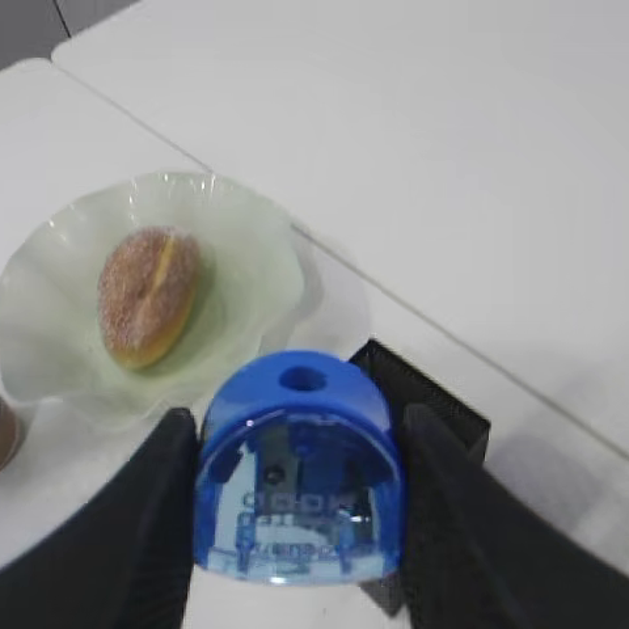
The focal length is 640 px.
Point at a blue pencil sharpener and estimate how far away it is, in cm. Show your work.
Position in the image: (299, 481)
Edge pixels: (298, 351), (298, 583)
Apparent size = 583 − 351 = 232 px
Real size ≈ 3.9 cm
Depth = focal length × real size / apparent size = 640 × 3.9 / 232 = 10.8 cm
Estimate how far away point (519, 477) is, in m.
0.379
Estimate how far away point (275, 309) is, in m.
0.438
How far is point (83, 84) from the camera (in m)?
0.730
